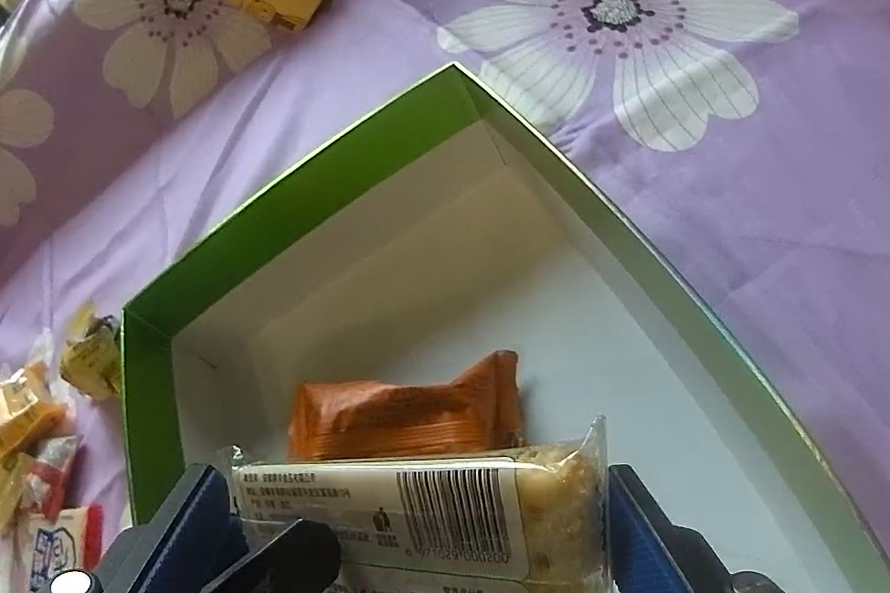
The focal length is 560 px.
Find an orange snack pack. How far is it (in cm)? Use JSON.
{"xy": [359, 419], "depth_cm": 20.2}
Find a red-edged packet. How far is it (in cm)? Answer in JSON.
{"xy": [45, 481], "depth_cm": 31.8}
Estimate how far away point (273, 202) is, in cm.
24.9
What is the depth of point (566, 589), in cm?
9.5
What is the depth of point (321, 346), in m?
0.281
